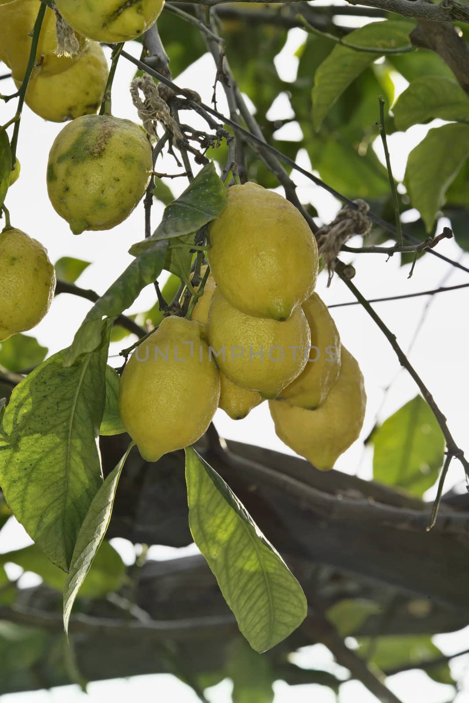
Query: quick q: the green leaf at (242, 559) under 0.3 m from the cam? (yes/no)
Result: No.
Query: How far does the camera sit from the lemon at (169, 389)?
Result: Roughly 0.66 m.
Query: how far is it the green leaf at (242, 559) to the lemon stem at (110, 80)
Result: Roughly 0.31 m.
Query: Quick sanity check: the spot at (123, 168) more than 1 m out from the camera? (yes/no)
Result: No.
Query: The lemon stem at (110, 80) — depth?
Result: Roughly 0.73 m.
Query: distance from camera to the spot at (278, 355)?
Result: Roughly 0.67 m.
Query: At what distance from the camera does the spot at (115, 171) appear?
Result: Roughly 0.67 m.
